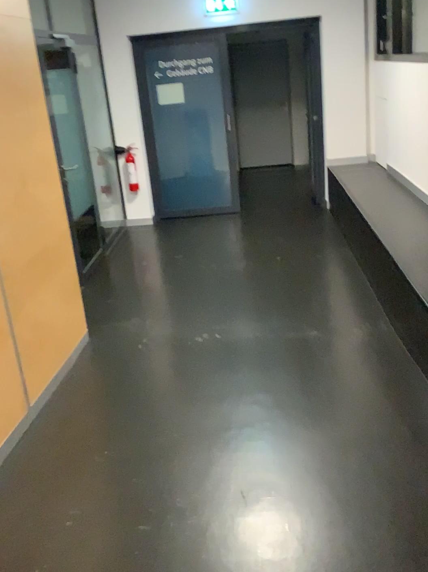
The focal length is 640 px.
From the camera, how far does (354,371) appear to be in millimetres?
3498

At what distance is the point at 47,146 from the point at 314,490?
8.50 feet

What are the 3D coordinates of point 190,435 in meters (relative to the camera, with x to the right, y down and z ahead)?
(-0.11, 0.70, 3.02)

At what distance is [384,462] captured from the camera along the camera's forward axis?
2.61 m

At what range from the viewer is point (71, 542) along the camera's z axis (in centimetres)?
231

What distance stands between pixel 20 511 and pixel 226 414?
1.08 metres

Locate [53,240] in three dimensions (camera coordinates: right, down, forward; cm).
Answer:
(-97, -27, 391)

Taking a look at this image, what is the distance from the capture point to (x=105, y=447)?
2.99 metres

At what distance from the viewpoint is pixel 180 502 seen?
2492 millimetres

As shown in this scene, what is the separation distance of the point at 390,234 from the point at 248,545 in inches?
113

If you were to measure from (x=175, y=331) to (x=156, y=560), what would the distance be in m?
2.27

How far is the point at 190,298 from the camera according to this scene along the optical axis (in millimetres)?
4999

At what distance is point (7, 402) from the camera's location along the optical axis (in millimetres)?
3003

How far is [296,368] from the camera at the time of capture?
3635 mm

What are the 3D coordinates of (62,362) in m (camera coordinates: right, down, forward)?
(-0.92, 0.46, 3.92)

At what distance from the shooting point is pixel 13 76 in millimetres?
3388
